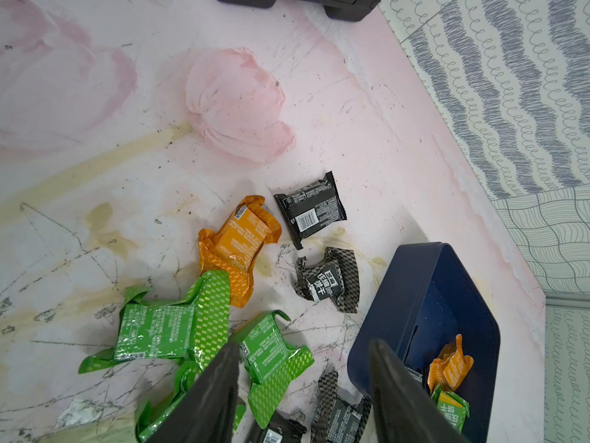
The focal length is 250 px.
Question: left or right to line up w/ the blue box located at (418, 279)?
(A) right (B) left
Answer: A

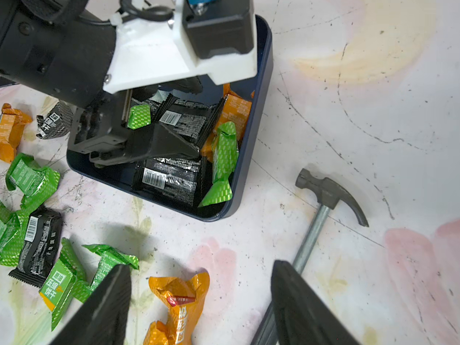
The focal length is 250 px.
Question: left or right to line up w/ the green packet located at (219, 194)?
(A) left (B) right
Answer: B

